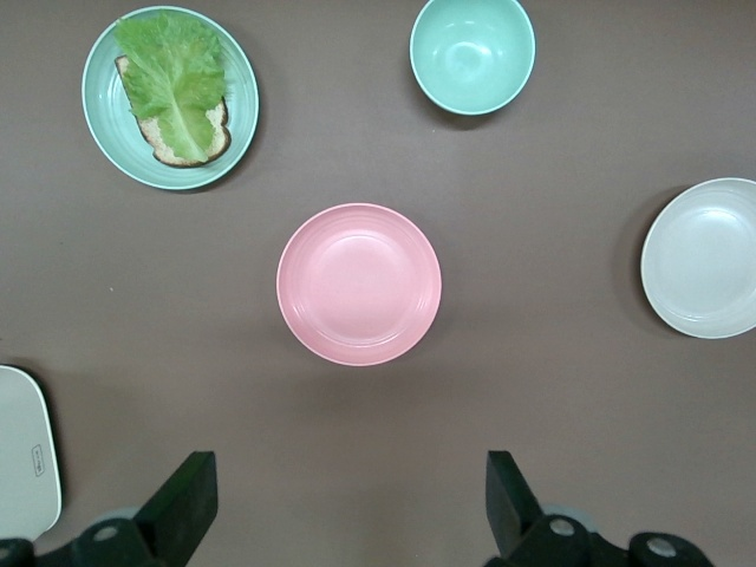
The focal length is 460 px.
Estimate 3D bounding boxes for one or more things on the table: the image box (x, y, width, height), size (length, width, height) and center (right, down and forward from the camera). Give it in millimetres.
- mint green plate: [82, 6, 177, 184]; [202, 199, 18]; [-241, -214, 537] mm
- pink plate: [276, 203, 166, 163]; [193, 193, 19]; [-23, 2, 565] mm

